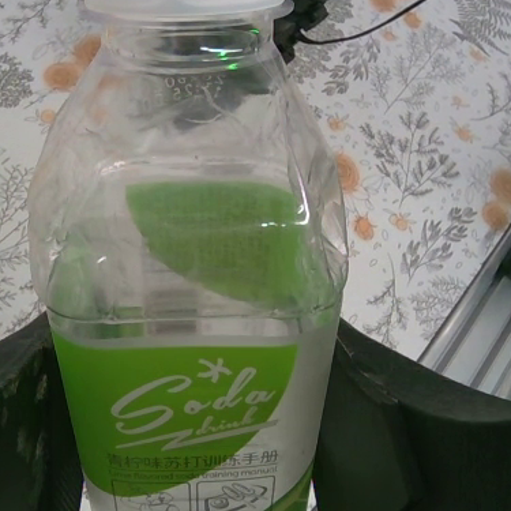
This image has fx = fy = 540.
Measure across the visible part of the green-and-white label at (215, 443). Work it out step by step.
Real span ≈ 4.5 cm
Opposite edges: (79, 449), (315, 440)
Span in the image = √((315 − 79)² + (449 − 440)²) = 236 px
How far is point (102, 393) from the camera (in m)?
0.090
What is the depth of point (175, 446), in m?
0.094
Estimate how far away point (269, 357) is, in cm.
8.7
